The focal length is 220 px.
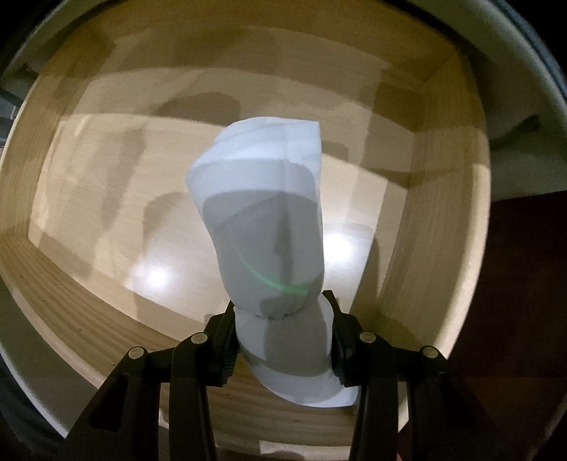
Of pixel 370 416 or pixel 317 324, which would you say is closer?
pixel 370 416

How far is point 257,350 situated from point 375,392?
5.1 cm

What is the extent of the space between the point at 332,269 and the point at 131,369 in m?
0.145

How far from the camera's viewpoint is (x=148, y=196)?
0.158m

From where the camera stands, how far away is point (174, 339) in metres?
0.163

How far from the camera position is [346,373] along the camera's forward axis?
0.221 ft

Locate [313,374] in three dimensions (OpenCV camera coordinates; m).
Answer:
(0.013, 0.058, 0.082)

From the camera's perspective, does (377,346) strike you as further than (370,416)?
Yes

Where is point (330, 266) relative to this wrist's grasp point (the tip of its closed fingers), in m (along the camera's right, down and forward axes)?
(0.034, -0.017, 0.033)

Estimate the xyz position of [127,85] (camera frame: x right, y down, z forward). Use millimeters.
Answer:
(-176, -176, 149)

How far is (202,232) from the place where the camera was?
6.33 inches

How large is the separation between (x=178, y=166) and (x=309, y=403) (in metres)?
0.187

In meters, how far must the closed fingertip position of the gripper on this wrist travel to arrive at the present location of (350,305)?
0.065

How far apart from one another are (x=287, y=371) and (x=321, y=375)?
0.015 metres

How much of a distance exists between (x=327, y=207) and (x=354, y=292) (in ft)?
0.230

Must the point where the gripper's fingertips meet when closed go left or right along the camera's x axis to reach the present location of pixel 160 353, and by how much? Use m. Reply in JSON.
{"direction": "left", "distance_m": 0.052}

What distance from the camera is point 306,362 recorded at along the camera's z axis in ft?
0.267

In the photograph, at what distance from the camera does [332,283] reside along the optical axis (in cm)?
16.3

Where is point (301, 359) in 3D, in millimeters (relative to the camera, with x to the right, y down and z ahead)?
(7, 49, 82)

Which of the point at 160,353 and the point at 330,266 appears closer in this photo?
the point at 160,353

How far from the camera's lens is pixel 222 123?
0.155 metres

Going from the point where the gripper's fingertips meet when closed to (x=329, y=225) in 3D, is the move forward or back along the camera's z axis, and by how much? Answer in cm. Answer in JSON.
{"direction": "forward", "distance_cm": 3.2}

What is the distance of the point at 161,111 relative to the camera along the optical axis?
153 mm

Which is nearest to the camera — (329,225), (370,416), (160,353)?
(370,416)

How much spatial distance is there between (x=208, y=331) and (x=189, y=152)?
0.459 ft

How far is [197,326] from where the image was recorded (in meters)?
0.164

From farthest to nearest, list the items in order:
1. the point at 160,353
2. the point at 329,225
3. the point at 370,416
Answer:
1. the point at 329,225
2. the point at 160,353
3. the point at 370,416
